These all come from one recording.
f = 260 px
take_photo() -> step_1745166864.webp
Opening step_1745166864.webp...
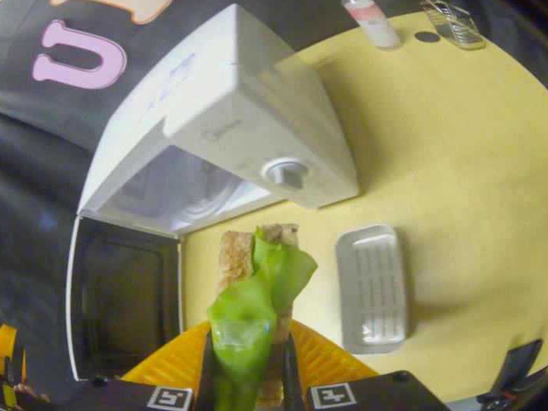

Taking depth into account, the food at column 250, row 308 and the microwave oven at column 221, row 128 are 5.5 inches apart.
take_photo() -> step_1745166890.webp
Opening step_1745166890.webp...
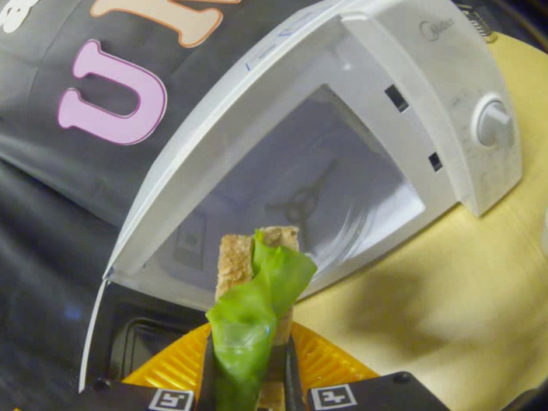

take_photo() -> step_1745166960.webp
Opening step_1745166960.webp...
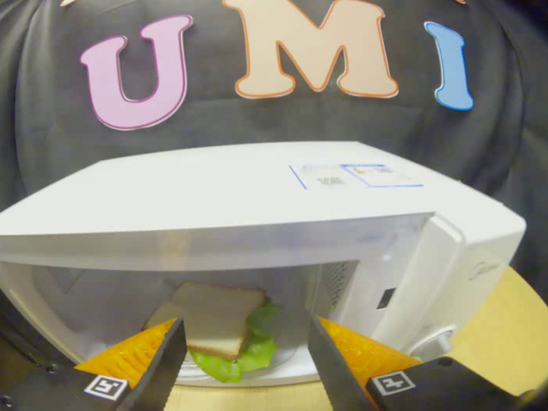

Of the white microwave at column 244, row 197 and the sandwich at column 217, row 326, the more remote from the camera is the sandwich.
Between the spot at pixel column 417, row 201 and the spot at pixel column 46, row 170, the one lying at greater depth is the spot at pixel column 46, row 170.
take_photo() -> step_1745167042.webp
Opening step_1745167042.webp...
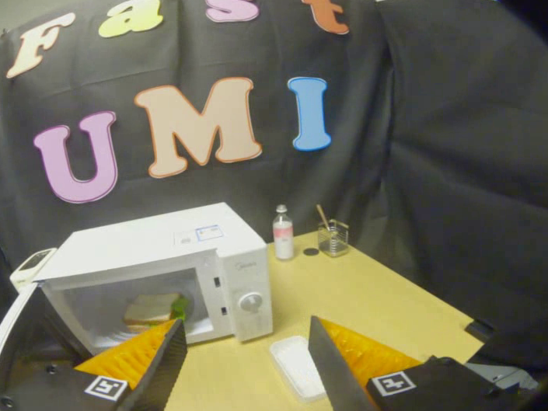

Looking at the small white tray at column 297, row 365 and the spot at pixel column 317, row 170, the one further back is the spot at pixel column 317, row 170.
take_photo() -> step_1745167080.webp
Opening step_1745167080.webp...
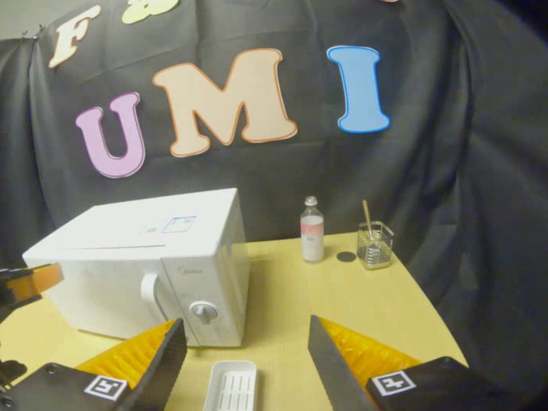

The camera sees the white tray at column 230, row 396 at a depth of 10.6 inches.
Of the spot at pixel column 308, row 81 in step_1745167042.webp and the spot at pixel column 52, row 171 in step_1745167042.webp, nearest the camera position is the spot at pixel column 52, row 171 in step_1745167042.webp.
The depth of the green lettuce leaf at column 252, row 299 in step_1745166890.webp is 3.9 inches.
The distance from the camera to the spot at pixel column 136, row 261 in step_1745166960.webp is 4.2 inches.
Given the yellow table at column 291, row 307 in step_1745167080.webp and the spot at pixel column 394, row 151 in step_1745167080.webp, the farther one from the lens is the spot at pixel column 394, row 151 in step_1745167080.webp.
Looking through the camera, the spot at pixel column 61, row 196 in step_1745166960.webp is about 6.5 inches away.
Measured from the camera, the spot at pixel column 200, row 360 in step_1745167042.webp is 15.4 inches away.
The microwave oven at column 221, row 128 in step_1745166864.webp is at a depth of 6.8 inches.
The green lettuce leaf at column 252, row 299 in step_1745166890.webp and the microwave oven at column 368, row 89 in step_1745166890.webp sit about 5.8 inches from each other.
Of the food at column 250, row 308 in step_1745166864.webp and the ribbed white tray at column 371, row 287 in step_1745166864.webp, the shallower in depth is the food.
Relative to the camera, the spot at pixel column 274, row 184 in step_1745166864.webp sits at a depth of 10.4 inches.
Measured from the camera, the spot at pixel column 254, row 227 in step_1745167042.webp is 33.9 inches away.
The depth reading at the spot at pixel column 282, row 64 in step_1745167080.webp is 22.3 inches.
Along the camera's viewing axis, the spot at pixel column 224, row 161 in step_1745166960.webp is 9.4 inches out.
